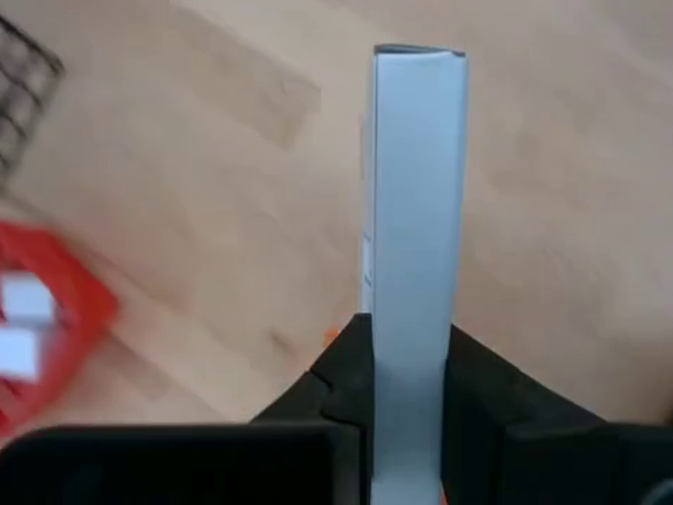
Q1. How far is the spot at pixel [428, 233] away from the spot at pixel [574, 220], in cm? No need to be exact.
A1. approximately 22 cm

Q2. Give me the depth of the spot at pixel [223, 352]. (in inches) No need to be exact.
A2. approximately 13 in

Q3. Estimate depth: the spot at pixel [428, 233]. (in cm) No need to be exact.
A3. approximately 7 cm

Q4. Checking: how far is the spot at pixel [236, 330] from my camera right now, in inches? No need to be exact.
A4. approximately 13 in

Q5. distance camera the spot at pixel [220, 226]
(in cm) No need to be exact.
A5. approximately 32 cm

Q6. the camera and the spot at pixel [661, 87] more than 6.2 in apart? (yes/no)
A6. yes

